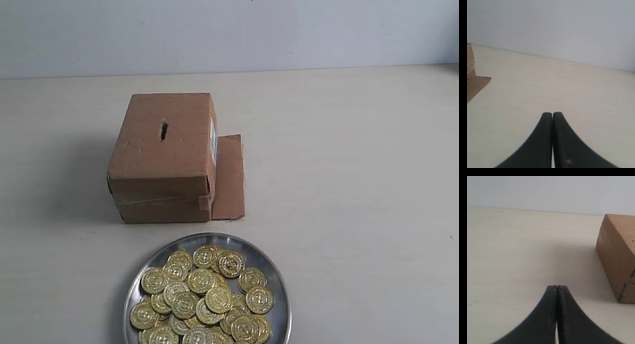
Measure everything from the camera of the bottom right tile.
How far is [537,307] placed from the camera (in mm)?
87

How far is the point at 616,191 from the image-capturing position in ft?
2.047

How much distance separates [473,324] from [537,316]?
0.818 ft

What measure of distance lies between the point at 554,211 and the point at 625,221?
330 mm

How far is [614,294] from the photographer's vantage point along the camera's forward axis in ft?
1.160

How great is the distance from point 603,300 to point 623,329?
0.063 m

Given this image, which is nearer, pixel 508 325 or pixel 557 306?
pixel 557 306

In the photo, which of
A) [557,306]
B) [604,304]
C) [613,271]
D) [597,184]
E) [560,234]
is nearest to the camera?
[557,306]

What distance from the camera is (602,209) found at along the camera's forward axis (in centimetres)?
66.6

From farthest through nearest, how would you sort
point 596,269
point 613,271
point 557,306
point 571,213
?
point 571,213, point 596,269, point 613,271, point 557,306

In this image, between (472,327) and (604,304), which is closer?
(472,327)

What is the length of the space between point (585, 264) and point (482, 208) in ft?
1.446

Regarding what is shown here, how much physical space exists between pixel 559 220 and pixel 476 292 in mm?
384

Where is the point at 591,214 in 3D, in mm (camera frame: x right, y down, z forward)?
(162, -180, 677)

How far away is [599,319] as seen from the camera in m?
0.308

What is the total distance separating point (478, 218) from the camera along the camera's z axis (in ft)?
1.875

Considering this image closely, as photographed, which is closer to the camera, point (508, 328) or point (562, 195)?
point (508, 328)

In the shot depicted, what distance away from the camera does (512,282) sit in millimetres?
361

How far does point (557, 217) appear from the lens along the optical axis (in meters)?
0.629

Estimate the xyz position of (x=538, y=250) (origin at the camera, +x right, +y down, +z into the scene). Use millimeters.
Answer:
(-32, -25, 456)

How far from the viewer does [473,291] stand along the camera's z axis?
0.337m

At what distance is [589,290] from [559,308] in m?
0.279

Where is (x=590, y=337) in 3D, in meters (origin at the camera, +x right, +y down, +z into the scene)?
(0.014, 0.028, 0.063)
